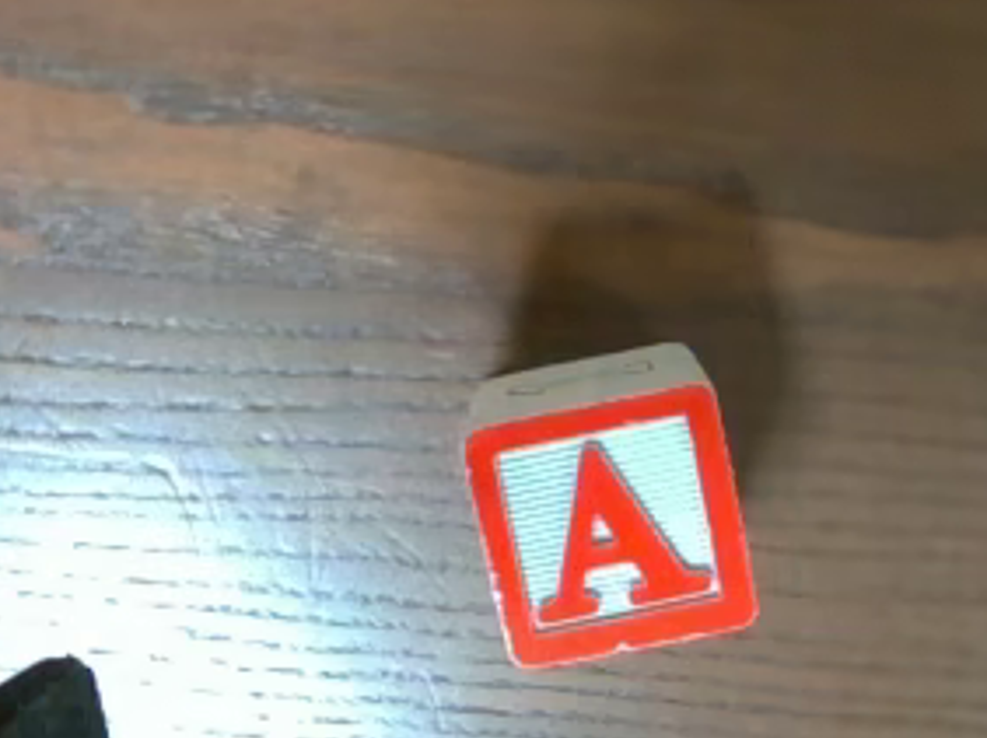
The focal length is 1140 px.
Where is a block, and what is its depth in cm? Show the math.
Position in the image: (596, 435)
Edges: (483, 531), (734, 481)
Size in the image = √((734 − 483)² + (531 − 481)²) = 256 px
True size ≈ 2.9 cm
Distance = focal length × true size ÷ size in the image = 1140 × 2.9 ÷ 256 = 12.9 cm
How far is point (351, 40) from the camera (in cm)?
15.0
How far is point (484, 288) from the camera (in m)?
0.15
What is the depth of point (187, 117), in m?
0.15
